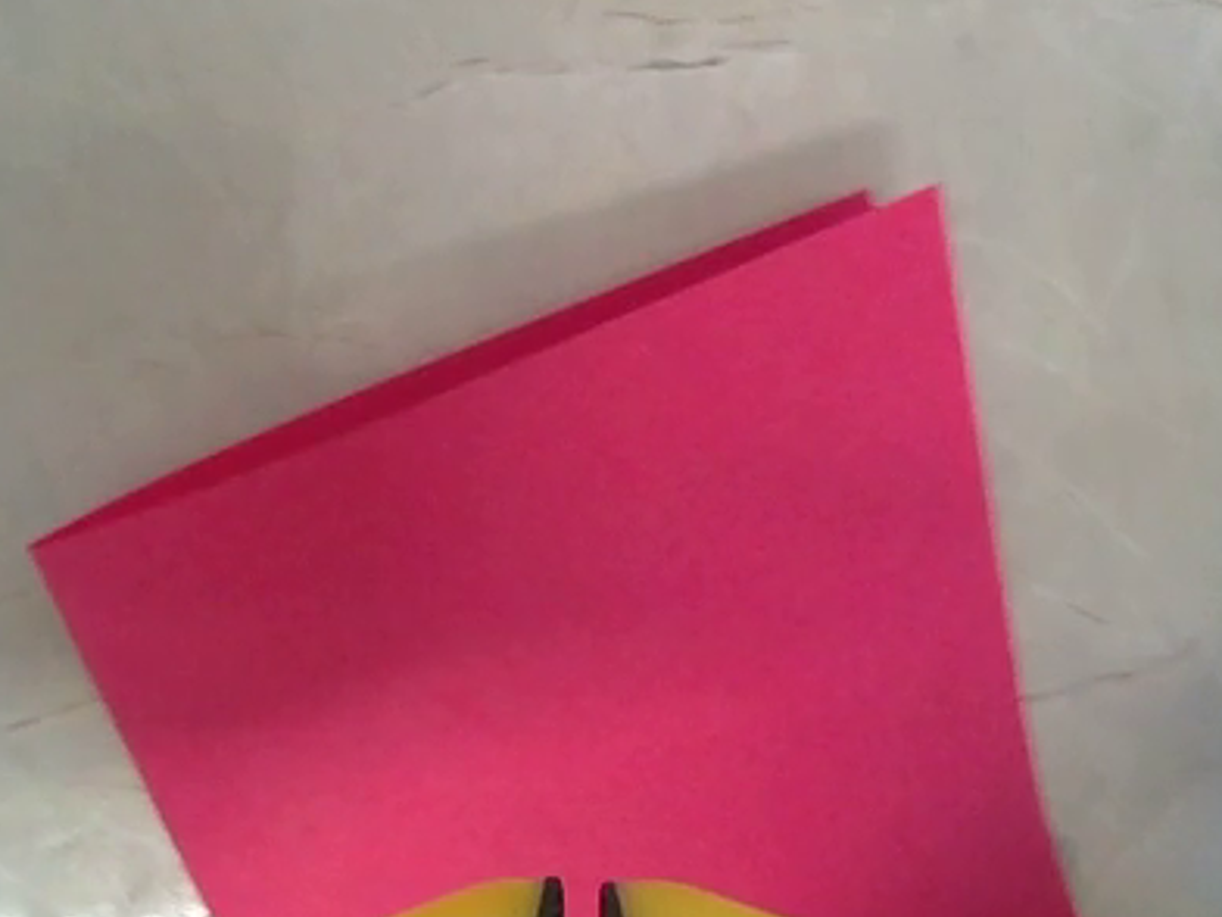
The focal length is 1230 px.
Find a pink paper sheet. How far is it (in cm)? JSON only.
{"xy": [621, 594], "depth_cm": 13.3}
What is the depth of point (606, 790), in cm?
13.6
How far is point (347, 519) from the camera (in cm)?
12.1
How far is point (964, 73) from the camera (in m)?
0.136
